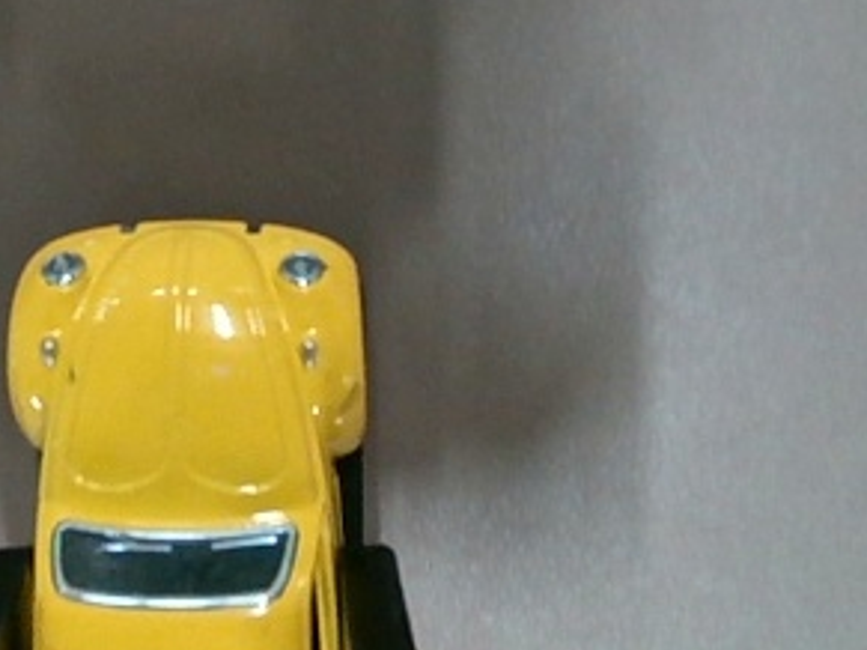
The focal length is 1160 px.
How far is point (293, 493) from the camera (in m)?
0.133
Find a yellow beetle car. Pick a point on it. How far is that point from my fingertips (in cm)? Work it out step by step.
Where the fingertips would meet: at (190, 600), depth: about 16.4 cm
Yellow beetle car: at (183, 353), depth: about 13.5 cm
Forward = object depth - fingertip depth = 13.5 - 16.4 = -2.9 cm
Right of the fingertips: about 0.1 cm
Down from the fingertips: about -4.0 cm
Total distance = sqrt(forward^2 + right^2 + down^2) = sqrt((-2.9)^2 + 0.1^2 + (-4.0)^2) = 4.9 cm
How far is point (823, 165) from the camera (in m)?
0.147
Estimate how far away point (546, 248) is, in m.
0.152
